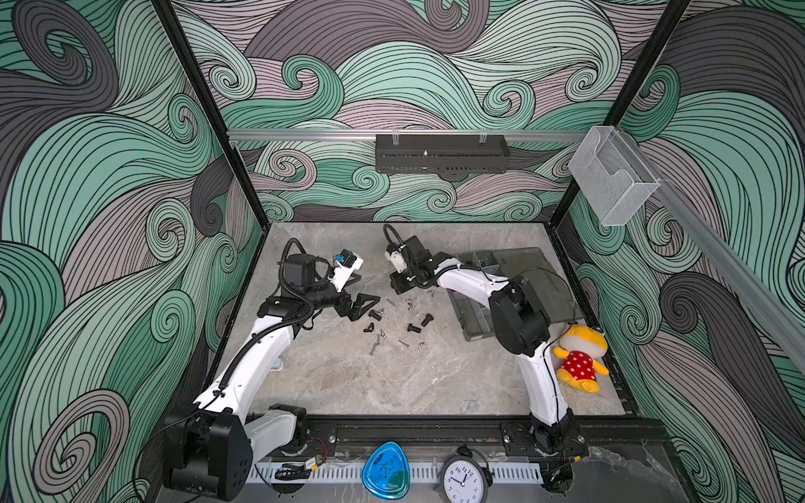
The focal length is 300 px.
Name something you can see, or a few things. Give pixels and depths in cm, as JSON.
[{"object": "silver long screw", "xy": [378, 335], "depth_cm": 92.9}, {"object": "pale green small object", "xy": [276, 366], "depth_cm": 84.2}, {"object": "white slotted cable duct", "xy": [427, 473], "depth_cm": 71.0}, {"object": "black base rail", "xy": [605, 437], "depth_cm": 76.8}, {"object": "small analog alarm clock", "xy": [467, 477], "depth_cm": 68.0}]
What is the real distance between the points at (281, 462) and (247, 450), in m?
0.370
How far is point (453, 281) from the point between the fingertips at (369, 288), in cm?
22.1
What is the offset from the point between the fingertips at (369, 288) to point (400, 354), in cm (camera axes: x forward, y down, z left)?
11.2, 21.0, -8.2
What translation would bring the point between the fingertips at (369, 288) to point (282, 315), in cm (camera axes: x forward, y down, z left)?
-22.3, 2.0, 14.0
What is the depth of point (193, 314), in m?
0.853
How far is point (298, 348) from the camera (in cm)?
90.8
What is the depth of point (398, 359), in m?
0.886
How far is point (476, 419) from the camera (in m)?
0.799
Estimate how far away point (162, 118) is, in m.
0.732
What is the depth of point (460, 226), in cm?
123.8
